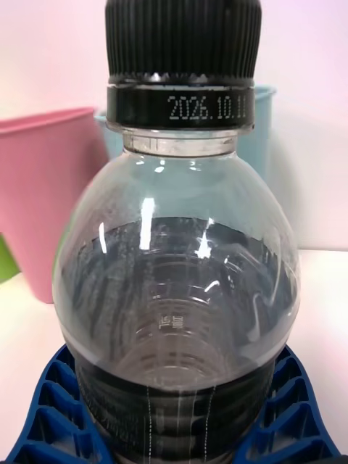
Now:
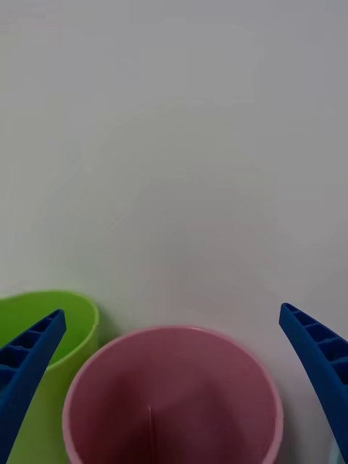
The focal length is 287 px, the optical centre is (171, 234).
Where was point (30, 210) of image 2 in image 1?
out of view
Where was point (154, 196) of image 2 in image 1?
out of view
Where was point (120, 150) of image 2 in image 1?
out of view
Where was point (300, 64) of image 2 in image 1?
out of view
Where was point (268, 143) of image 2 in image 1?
out of view
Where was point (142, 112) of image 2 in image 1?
out of view
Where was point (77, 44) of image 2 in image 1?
out of view
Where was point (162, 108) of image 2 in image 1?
out of view
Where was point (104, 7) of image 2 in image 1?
out of view
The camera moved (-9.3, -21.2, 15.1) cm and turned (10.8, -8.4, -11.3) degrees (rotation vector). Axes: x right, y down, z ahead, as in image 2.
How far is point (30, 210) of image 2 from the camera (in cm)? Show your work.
In image 1: out of view, so can't triangulate
Depth by eye: about 37.4 cm
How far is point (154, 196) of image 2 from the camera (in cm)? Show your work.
In image 1: out of view, so can't triangulate
Depth by eye: about 27.9 cm
